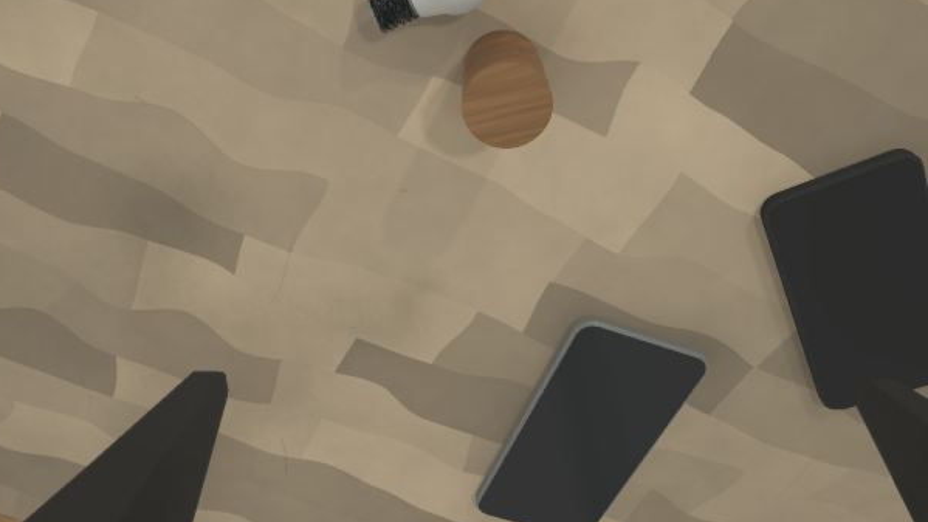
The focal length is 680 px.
**Question:** Is it the cylinder or the phone @ (857,271) that's closer to the gripper fingers?
**Answer:** The cylinder

**Question:** Is it pixel (340,124) or pixel (745,302) that's closer to the gripper fingers?
**Answer:** Pixel (340,124)

**Question:** Forward gap along the approach axis between gripper tips and the phone @ (589,426)?
**Answer:** 7.9 in

**Question:** how much to move the arm left or right and up or down so it lines up with the phone @ (589,426)
**Answer:** Right by 2.6 in, down by 8.3 in

